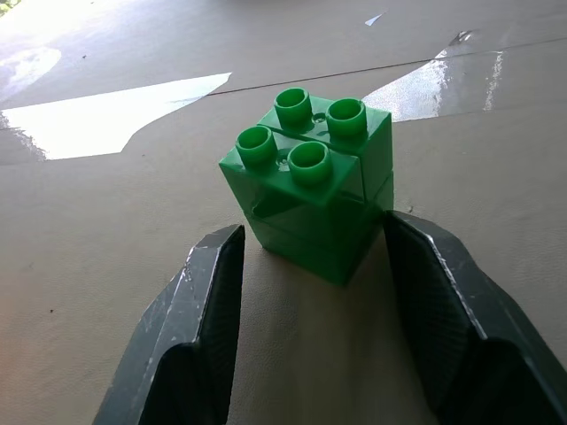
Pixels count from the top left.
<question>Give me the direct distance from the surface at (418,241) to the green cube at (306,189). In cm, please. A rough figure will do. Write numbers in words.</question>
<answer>three centimetres</answer>
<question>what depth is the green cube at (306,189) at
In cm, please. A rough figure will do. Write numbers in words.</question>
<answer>eight centimetres</answer>
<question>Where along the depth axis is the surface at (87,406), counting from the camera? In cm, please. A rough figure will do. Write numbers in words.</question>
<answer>ten centimetres</answer>
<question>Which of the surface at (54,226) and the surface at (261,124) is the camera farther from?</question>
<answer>the surface at (54,226)</answer>
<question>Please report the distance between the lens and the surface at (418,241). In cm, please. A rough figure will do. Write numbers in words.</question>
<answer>eight centimetres</answer>
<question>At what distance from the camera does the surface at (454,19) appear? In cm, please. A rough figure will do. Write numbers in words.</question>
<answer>eighteen centimetres</answer>
